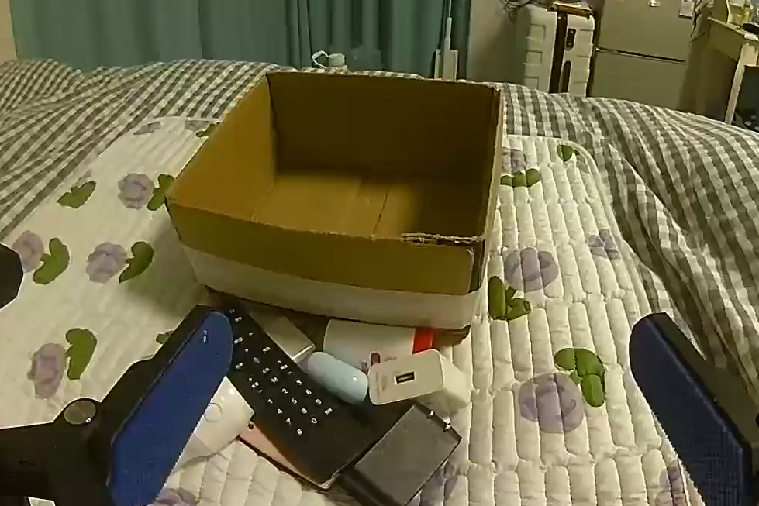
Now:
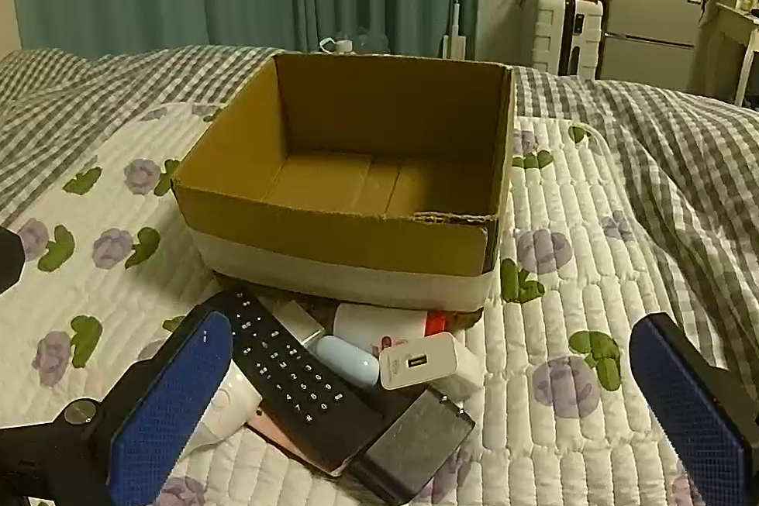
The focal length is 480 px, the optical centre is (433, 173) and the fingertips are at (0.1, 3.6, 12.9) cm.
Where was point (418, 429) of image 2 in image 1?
[405, 443]
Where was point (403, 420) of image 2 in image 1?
[391, 434]
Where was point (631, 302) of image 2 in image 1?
[616, 320]
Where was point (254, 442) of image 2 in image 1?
[246, 455]
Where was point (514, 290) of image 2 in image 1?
[501, 307]
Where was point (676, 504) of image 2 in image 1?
out of view
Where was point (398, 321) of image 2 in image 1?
[386, 338]
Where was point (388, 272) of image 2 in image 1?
[377, 290]
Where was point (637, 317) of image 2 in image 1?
[623, 331]
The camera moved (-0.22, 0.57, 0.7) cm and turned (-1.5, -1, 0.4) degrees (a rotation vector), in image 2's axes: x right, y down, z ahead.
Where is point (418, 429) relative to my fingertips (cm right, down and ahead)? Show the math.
In image 1: (405, 443)
Lens distortion: too large to triangulate
Depth by eye ≈ 23.7 cm
Right of the camera ≈ -0.8 cm
Down from the camera ≈ 14.1 cm
From the fingertips = (right, down, depth) - fingertips = (-0.8, 14.1, 23.7) - (0.1, 3.6, 12.9) = (-0.9, 10.5, 10.8) cm
Between the fingers? no
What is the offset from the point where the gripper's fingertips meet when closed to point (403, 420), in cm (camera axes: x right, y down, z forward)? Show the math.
In image 1: (391, 434)
Lens distortion: too large to triangulate
Depth by eye ≈ 23.9 cm
Right of the camera ≈ -1.6 cm
Down from the camera ≈ 13.6 cm
From the fingertips = (right, down, depth) - fingertips = (-1.6, 13.6, 23.9) - (0.1, 3.6, 12.9) = (-1.7, 10.0, 11.0) cm
Between the fingers? no
